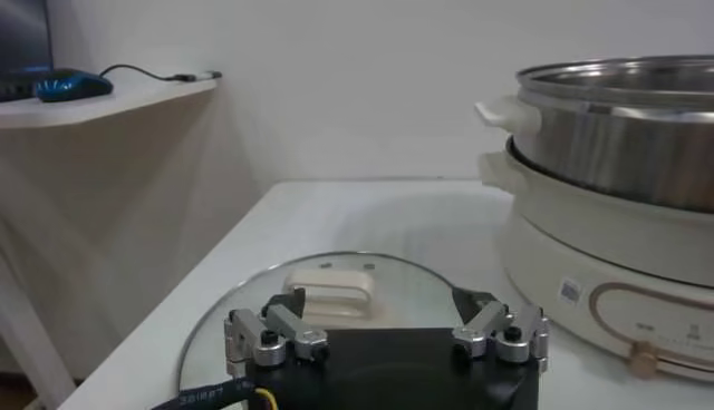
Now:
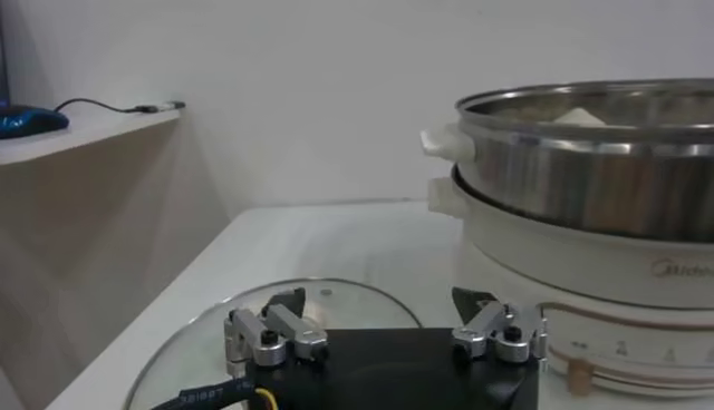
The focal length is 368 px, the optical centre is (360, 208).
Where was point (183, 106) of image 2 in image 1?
[220, 76]
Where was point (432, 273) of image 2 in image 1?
[473, 251]
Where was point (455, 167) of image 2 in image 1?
[511, 141]
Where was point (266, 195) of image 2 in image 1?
[299, 168]
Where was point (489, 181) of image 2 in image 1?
[553, 153]
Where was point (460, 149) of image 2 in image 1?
[524, 119]
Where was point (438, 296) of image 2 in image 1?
[486, 273]
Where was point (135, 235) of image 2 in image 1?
[169, 205]
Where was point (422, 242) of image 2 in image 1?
[460, 220]
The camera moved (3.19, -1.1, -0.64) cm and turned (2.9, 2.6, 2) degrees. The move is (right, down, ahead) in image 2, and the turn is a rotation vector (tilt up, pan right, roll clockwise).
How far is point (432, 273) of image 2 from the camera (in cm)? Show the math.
Match in image 1: (473, 251)
Lens distortion: small
Without the rotation = (473, 251) rotated by (-2.9, -2.6, -2) degrees = (457, 266)
Disparity in x = 457 - 432 = 25 px
Pixels from centre = 457 - 360 = 97 px
Depth = (focal length × move right - pixels from centre × move ahead) / disparity = (368 × 3.19 - 97 × (-0.64)) / 25 = (1173.92 - (-62.08)) / 25 = 1236 / 25 = 49.4 cm
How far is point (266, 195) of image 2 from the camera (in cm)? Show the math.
Match in image 1: (299, 168)
Lens distortion: small
Without the rotation = (299, 168) rotated by (-2.9, -2.6, -2) degrees = (281, 189)
Disparity in x = 281 - 266 = 15 px
Pixels from centre = 281 - 360 = -79 px
Depth = (focal length × move right - pixels from centre × move ahead) / disparity = (368 × 3.19 - (-79) × (-0.64)) / 15 = (1173.92 - 50.56) / 15 = 1123.36 / 15 = 74.9 cm
